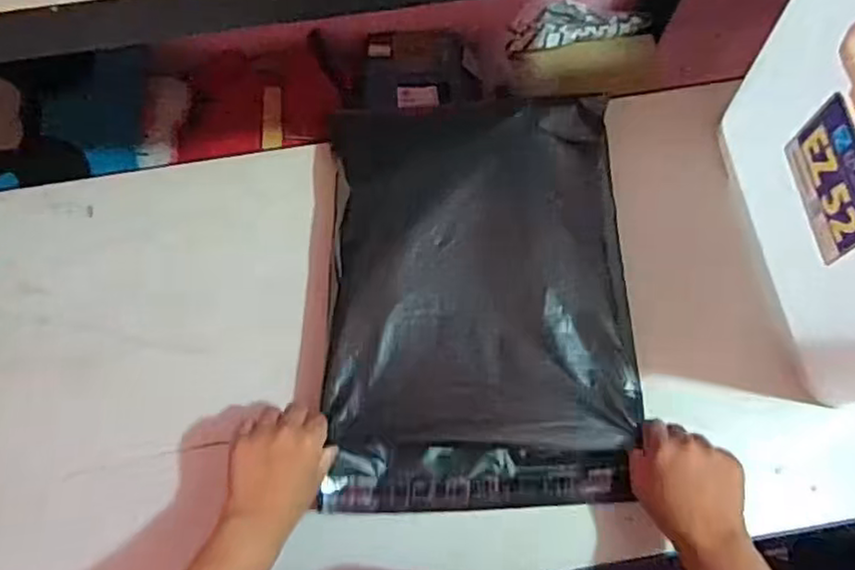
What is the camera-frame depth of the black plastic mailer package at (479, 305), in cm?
60.7
